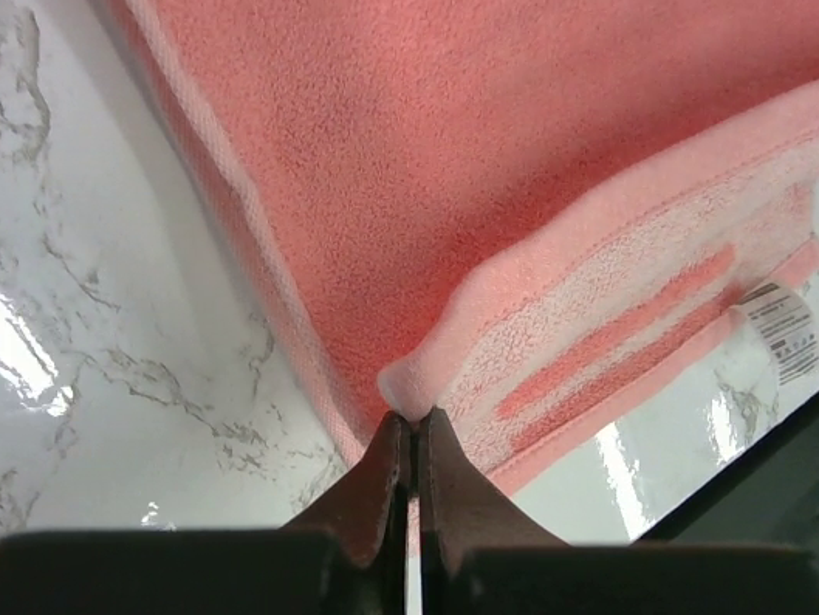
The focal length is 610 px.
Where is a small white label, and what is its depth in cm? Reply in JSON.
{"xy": [779, 315], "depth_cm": 24.5}
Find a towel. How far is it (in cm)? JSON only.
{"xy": [500, 195], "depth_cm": 19.9}
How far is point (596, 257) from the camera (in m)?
0.182
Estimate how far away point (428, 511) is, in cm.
8.6
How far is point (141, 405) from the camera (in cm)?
16.9
